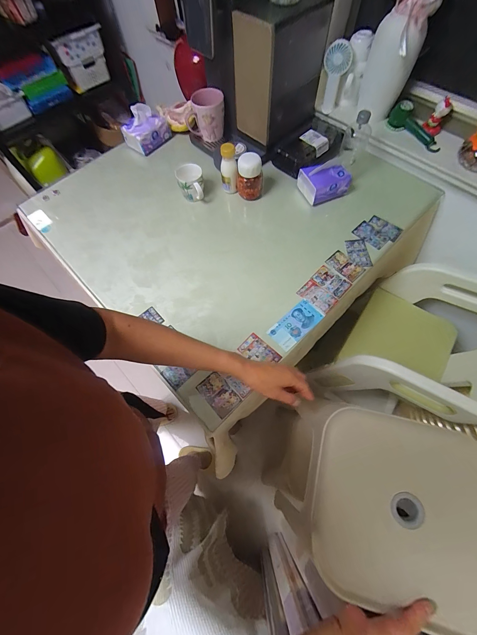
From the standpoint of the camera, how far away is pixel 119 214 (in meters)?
0.83

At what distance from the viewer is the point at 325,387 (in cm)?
108.4

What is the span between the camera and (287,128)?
3.027ft

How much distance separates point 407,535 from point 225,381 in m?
0.40

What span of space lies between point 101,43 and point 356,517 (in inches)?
88.08

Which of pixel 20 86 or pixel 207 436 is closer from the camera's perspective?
pixel 207 436

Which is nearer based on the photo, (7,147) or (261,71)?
(261,71)

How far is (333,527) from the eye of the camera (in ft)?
1.39

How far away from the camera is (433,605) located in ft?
1.22

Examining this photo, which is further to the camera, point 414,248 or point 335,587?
point 414,248

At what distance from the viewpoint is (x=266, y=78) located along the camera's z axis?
2.482ft

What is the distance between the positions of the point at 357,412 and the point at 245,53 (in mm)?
938

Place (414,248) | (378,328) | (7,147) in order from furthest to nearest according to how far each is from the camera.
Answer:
1. (7,147)
2. (378,328)
3. (414,248)

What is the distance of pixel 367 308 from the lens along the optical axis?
1063 millimetres

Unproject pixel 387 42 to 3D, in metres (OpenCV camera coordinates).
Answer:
(0.407, -0.753, 0.723)

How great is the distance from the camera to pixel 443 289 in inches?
34.46

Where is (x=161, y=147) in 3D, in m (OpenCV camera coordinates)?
(-0.281, -0.622, 0.963)

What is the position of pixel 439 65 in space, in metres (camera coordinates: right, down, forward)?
(0.828, -1.038, 1.088)

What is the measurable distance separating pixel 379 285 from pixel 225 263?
0.65 meters

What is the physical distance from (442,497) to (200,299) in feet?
1.98

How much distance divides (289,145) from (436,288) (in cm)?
68.9

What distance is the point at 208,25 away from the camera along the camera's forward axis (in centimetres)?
65.8

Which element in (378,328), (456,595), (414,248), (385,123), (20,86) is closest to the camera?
(456,595)
